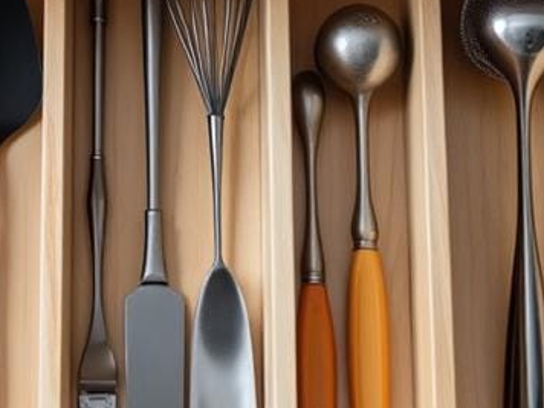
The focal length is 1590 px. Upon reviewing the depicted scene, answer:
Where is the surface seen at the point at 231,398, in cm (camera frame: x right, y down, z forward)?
(-3, 14, 118)

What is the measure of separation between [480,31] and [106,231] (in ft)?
1.10

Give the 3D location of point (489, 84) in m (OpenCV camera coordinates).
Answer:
(0.18, -0.10, 1.31)

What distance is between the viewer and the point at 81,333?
1.22 m

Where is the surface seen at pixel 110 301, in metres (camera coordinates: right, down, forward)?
(-0.13, 0.08, 1.23)

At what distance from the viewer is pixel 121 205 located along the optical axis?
1.26 meters

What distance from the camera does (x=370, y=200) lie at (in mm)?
1247

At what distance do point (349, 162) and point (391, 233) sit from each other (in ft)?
0.22

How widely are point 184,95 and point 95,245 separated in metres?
0.15

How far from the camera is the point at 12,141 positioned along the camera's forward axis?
4.14ft

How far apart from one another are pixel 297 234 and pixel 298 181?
0.05m

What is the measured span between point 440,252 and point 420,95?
12 centimetres

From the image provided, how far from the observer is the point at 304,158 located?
1272mm

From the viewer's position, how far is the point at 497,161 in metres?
1.29

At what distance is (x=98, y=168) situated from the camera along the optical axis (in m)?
1.24

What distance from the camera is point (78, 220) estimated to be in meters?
1.25

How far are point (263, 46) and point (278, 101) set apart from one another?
0.07 meters

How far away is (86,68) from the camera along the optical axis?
128 centimetres
